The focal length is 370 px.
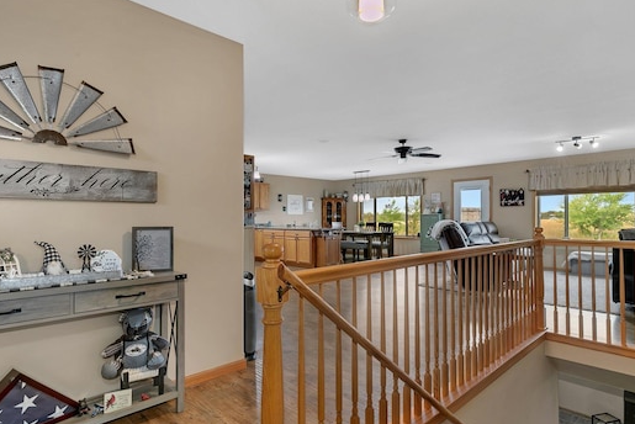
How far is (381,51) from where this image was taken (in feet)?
9.52

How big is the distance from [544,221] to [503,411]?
20.5 ft

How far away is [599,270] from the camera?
6.56 metres

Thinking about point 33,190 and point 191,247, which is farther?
point 191,247

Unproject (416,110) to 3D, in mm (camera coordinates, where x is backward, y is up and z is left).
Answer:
(-4412, 1231, -1201)

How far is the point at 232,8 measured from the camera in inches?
92.5

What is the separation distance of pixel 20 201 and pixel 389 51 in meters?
2.61

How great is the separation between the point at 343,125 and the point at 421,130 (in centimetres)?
119

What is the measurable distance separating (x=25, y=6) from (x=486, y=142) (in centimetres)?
604

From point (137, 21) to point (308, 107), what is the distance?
7.45 feet

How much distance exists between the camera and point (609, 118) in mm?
4668

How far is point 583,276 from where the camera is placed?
672cm

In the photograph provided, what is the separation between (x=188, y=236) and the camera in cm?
253

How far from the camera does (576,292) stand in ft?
16.4

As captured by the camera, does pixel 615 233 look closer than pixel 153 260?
No

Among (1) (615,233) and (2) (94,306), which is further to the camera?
(1) (615,233)

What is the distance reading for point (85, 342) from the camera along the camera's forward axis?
2.11 m

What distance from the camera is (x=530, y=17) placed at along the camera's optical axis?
2.40 m

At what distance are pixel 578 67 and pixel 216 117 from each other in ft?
10.2

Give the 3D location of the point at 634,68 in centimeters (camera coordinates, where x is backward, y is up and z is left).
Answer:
(-313, 126, -278)

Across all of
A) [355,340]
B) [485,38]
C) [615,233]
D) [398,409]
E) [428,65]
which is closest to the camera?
[355,340]

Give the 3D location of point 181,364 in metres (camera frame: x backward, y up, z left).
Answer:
(-2.14, -0.89, 0.79)

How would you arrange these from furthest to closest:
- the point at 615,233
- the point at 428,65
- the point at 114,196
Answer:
the point at 615,233 > the point at 428,65 > the point at 114,196
